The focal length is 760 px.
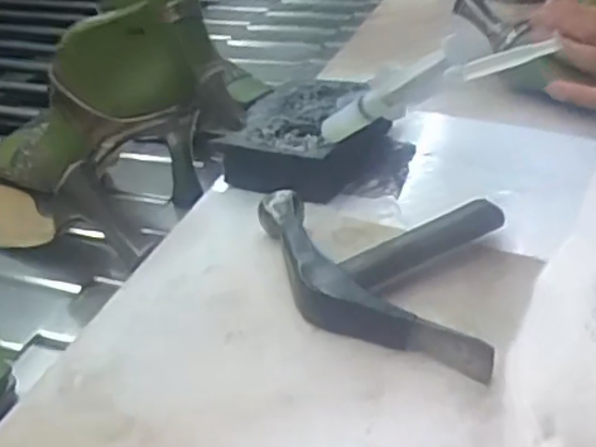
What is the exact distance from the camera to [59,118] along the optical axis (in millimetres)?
600

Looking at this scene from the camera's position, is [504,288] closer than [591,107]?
Yes

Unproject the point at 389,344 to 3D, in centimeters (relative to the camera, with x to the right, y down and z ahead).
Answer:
(4.5, 5.9, 37.3)

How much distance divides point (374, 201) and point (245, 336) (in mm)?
154

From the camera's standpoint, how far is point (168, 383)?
1.164 feet

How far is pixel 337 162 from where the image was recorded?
49.5cm

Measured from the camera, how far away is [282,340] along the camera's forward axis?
384 millimetres

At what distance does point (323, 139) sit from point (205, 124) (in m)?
0.215

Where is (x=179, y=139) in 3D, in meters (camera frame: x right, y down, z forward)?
(-0.092, -0.065, 0.592)

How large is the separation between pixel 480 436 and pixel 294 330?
10.9cm

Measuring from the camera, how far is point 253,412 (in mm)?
341

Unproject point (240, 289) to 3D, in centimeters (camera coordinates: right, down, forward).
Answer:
(-3.2, 3.7, 41.9)

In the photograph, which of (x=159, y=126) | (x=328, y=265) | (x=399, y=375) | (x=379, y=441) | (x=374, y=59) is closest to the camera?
(x=379, y=441)

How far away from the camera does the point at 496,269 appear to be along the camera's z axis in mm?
422

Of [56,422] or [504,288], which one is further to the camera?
[504,288]

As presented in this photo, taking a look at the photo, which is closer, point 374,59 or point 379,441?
point 379,441

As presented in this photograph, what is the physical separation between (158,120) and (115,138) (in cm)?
4.0

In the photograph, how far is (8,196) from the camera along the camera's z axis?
62.7 cm

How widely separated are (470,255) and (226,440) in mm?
182

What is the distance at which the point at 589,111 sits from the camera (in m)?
0.588

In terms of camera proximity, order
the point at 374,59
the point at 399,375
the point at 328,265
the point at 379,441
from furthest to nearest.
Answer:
the point at 374,59, the point at 328,265, the point at 399,375, the point at 379,441

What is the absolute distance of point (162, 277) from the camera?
0.434m

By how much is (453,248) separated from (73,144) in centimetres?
33.0
